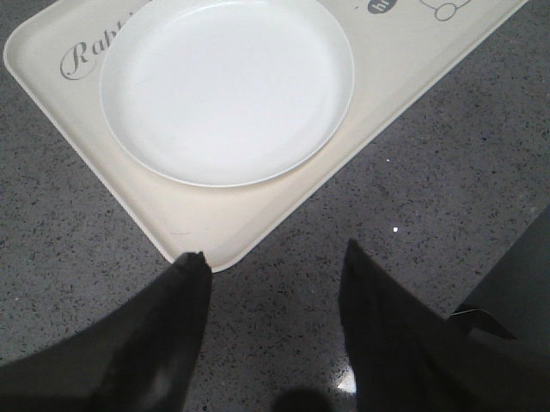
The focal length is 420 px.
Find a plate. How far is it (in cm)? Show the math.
Pixel: (224, 92)
Endpoints: (100, 93), (351, 93)
Size in the image = 351 - 100 = 251 px
Actual size ≈ 18.0 cm
Depth = focal length · actual size / size in the image = 420 · 18.0 / 251 = 30.1 cm
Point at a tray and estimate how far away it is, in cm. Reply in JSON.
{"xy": [409, 42], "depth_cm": 33.4}
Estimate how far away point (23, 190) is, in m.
0.301
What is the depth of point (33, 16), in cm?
34.7
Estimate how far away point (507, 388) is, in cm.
6.2
